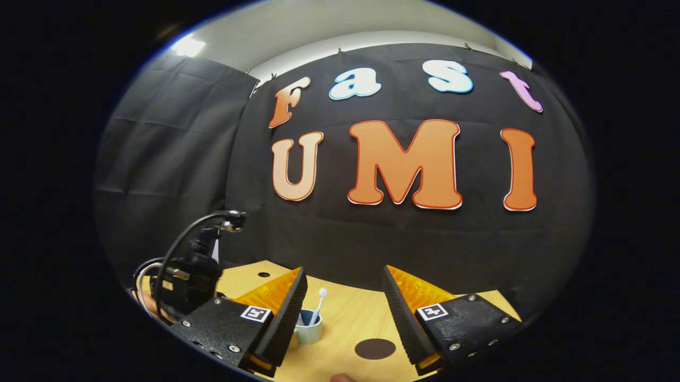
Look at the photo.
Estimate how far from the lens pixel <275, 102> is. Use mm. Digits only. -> 829
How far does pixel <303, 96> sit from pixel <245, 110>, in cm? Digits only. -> 54.0
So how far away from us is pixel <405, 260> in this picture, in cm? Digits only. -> 49.0
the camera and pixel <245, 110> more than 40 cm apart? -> Yep.
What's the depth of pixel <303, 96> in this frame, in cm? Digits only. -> 72.5
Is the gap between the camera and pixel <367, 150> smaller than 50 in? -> Yep.
